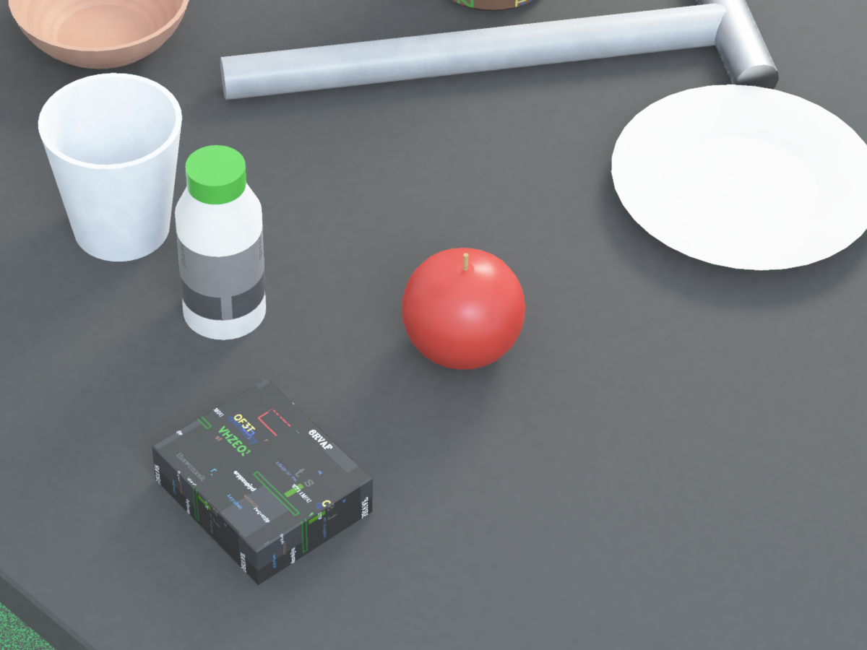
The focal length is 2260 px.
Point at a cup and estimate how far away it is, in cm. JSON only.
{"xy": [114, 134], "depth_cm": 124.2}
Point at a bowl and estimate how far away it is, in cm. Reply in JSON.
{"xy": [98, 28], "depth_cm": 136.4}
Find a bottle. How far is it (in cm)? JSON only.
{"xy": [220, 246], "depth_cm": 114.8}
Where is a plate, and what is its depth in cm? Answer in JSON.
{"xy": [743, 177], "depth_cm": 128.8}
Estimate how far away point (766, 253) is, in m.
1.24
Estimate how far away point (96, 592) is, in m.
1.08
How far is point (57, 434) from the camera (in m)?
1.15
